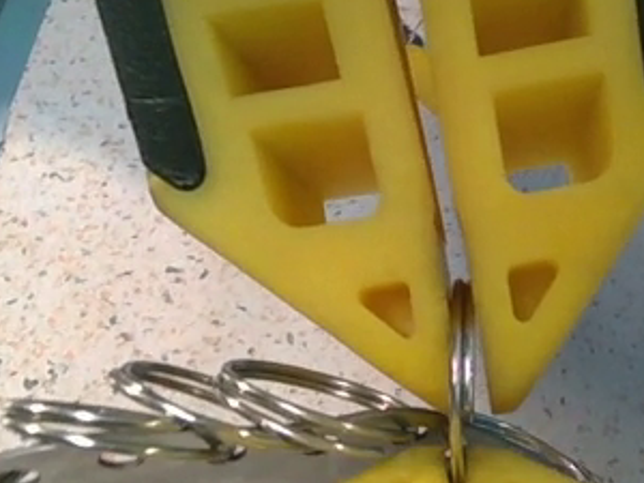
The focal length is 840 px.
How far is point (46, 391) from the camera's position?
0.27 meters

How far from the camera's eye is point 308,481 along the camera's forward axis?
0.349ft

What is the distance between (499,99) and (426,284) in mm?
19

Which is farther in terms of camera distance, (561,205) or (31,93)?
(31,93)

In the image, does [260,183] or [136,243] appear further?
[136,243]

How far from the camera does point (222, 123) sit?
3.15 inches

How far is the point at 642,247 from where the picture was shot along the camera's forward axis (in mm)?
341

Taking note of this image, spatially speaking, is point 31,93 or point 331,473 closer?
point 331,473

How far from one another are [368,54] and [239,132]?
0.01m

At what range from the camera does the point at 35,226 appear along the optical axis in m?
0.30

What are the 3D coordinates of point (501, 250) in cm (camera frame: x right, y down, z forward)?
(1.7, 0.1, 7.9)

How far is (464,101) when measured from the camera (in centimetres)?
7.6

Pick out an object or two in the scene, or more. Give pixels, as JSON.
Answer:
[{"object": "keyring", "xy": [456, 342]}]

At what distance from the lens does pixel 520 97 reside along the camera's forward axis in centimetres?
7.6

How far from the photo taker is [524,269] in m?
0.08

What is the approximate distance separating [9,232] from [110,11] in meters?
0.24

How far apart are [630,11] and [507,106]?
14 millimetres

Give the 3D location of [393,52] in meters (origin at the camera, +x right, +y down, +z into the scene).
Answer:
(0.007, -0.017, 0.076)
